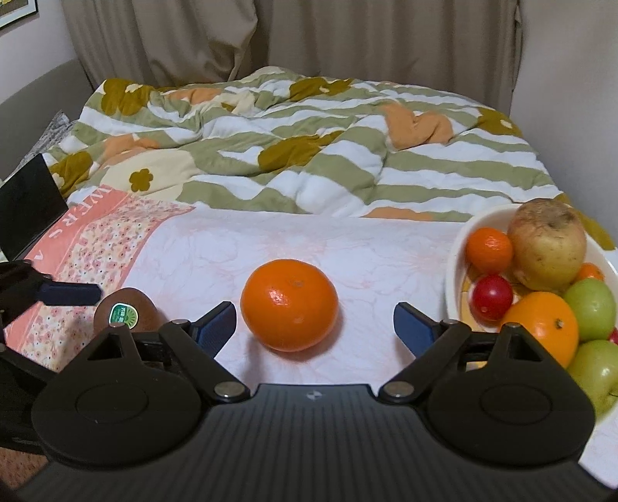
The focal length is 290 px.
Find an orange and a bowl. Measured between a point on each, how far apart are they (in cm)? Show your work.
Orange: at (288, 300), depth ~ 15.5 cm
Bowl: at (454, 285), depth ~ 16.1 cm
Difference in the image plane ~ 10.0 cm
Depth difference = 16.1 - 15.5 = 0.6 cm
Distance = sqrt(difference in the image plane**2 + depth difference**2) = sqrt(10.0**2 + 0.6**2) = 10.0 cm
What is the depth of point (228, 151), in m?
0.662
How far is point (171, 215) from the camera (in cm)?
28.6
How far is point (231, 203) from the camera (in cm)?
54.8
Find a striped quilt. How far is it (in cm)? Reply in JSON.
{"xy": [280, 140], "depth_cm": 69.8}
